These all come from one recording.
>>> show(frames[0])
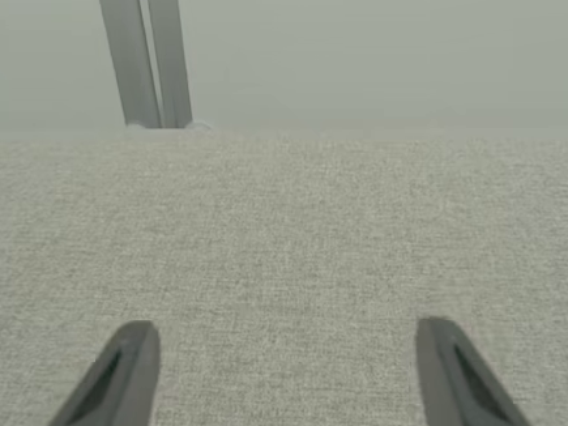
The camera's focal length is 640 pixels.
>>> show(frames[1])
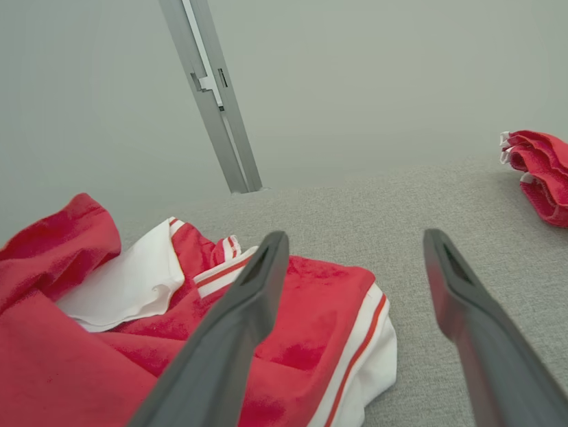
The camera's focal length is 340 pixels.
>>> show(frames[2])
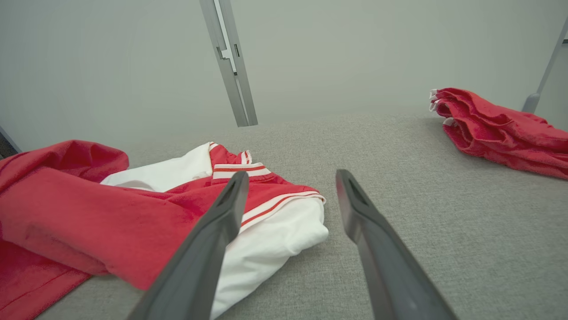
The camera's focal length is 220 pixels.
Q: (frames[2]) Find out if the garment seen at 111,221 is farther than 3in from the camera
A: yes
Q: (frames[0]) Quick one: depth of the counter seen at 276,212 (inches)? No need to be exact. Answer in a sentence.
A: I'd estimate 12in.
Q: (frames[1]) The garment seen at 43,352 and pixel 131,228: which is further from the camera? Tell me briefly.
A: Farther: pixel 131,228
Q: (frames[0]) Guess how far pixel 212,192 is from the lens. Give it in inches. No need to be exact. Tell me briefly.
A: Estimated at 12in.
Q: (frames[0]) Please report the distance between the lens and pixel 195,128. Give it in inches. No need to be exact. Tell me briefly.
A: Depth: 28in.
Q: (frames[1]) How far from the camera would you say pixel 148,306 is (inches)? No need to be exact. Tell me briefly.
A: 11in, roughly.
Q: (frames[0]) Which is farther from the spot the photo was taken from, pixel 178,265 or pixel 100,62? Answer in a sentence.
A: It's pixel 100,62.
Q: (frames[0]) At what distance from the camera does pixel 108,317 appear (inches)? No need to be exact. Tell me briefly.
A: About 9in.
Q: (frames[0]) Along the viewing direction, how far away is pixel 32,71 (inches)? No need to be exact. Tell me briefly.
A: Close to 27in.
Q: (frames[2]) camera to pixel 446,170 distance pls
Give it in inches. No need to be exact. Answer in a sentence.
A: I'd say 10in.
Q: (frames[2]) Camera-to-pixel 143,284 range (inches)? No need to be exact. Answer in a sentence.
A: Pixel 143,284 sits about 6in away.
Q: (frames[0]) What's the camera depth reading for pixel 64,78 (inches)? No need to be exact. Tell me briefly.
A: 27in.
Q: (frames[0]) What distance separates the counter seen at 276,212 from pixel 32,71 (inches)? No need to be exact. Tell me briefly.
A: Somewhere around 20in.
